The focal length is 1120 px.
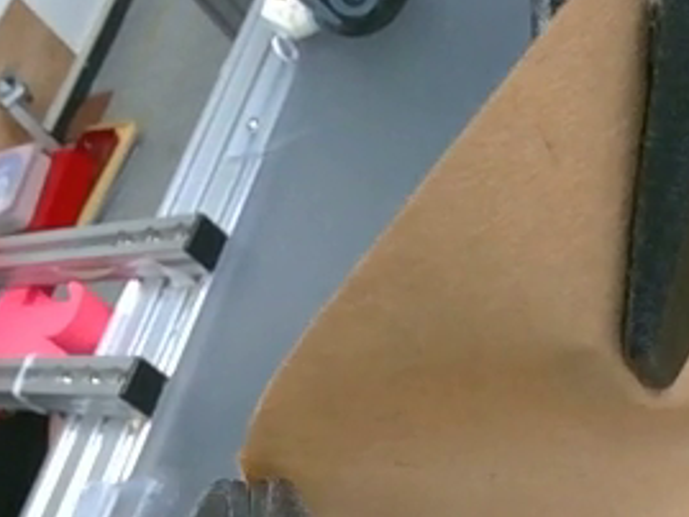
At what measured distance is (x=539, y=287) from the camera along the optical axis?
12.0cm

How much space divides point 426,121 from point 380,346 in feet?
1.866

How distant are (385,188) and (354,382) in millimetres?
549

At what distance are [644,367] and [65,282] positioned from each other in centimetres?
74.9

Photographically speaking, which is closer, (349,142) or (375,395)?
(375,395)

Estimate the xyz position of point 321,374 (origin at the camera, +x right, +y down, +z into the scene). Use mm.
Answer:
(-3, 14, 128)

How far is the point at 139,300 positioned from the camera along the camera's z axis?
0.763 meters

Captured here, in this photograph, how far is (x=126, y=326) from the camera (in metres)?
0.754

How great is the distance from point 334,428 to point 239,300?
22.40 inches

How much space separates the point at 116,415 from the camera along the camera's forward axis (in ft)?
2.301

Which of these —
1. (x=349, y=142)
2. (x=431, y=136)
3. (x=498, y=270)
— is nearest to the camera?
(x=498, y=270)

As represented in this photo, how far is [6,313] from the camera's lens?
85.7 cm

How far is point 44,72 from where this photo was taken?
293.2 cm

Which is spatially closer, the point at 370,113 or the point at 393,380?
the point at 393,380

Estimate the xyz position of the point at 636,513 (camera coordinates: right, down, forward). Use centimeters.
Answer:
(3.6, 3.2, 13.9)

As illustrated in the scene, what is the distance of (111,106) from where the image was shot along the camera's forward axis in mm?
2879

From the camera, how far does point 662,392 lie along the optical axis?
0.129 metres

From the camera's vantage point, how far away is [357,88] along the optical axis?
74.9 cm

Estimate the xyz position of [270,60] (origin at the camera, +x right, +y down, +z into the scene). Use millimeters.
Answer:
(-56, -143, 834)

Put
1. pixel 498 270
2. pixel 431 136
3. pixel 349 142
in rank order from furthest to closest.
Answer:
1. pixel 349 142
2. pixel 431 136
3. pixel 498 270

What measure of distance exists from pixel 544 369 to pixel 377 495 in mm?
27

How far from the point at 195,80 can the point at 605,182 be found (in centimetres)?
261.0

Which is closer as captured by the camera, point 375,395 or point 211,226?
point 375,395
